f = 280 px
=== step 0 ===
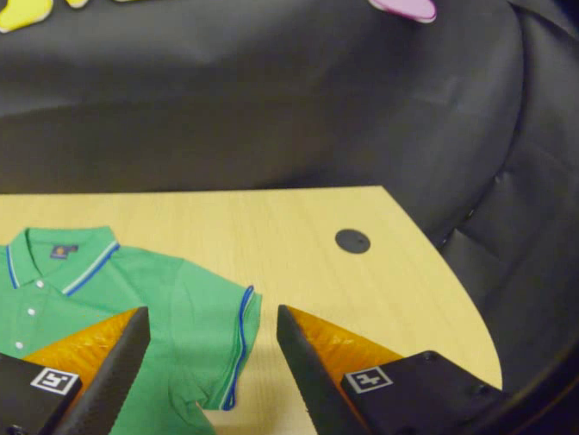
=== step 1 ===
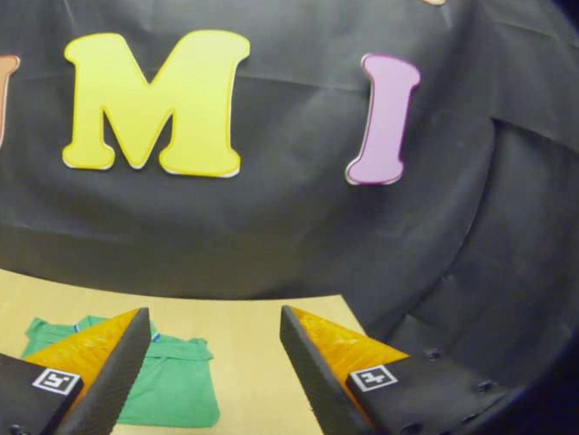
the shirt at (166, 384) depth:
0.38 meters
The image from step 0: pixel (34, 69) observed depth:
0.21 meters
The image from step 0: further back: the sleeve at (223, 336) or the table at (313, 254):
The table
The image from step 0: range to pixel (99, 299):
0.25 meters
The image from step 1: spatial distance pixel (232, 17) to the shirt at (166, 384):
0.78 meters
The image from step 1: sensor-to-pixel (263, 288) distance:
0.67 meters
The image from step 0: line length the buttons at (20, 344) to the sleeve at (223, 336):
0.23 meters
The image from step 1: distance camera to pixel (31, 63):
0.28 meters
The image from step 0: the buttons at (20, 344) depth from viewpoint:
0.16 meters
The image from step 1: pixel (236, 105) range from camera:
0.45 meters
